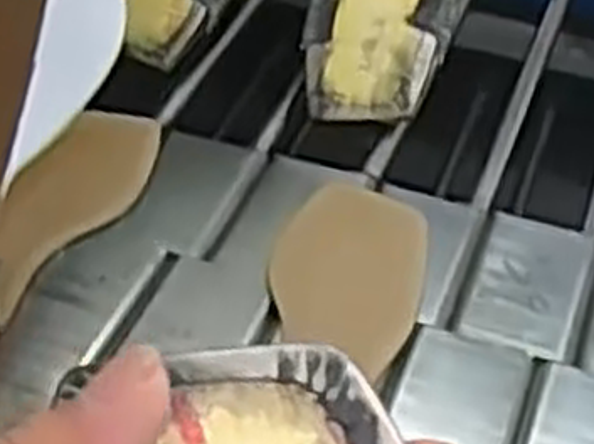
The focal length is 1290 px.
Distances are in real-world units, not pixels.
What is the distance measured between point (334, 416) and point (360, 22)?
52.6 centimetres

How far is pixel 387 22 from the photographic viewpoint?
2.466ft

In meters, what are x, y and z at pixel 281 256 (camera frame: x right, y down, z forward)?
(-0.008, 0.017, 0.660)

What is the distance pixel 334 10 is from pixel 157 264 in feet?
0.676

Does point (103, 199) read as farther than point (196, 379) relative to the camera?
Yes

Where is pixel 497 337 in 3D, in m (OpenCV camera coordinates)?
(0.098, 0.056, 0.630)

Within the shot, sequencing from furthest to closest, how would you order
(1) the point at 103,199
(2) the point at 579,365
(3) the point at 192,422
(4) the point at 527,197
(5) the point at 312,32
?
1. (4) the point at 527,197
2. (5) the point at 312,32
3. (1) the point at 103,199
4. (2) the point at 579,365
5. (3) the point at 192,422

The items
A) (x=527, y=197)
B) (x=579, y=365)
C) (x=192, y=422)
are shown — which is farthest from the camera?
(x=527, y=197)

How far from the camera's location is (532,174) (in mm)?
1073

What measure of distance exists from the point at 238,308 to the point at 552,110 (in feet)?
1.902

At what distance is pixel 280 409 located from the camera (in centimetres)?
25.4

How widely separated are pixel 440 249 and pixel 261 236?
0.309 ft

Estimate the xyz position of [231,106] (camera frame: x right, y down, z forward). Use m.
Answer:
(-0.053, -0.094, 1.050)

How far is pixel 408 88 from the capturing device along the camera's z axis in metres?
0.742

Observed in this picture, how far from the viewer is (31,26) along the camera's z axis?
42.2 centimetres

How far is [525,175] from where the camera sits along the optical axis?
1.070m

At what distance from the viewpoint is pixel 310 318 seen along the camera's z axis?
2.053 ft

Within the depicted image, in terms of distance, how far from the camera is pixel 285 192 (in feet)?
2.332

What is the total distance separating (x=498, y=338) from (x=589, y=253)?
0.284ft

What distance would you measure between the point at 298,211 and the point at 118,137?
11.4cm

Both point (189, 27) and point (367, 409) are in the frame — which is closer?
point (367, 409)

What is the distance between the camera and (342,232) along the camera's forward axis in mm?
667

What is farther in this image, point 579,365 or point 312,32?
point 312,32
